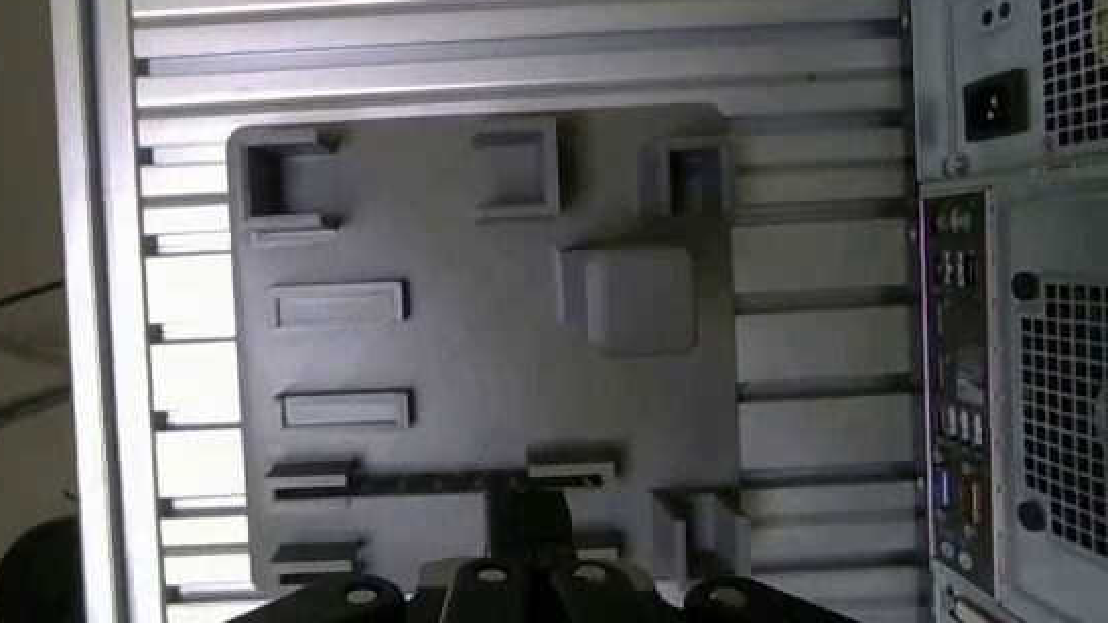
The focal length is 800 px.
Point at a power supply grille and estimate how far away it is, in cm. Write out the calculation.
Position in the image: (1064, 331)
Opposite edges: (1063, 285), (1063, 538)
Apparent size = 538 - 285 = 253 px
True size ~ 8.5 cm
Distance from the camera = focal length * true size / apparent size = 800 * 8.5 / 253 = 26.9 cm
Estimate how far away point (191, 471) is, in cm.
35.9
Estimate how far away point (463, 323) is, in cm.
34.9
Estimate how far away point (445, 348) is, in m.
0.349
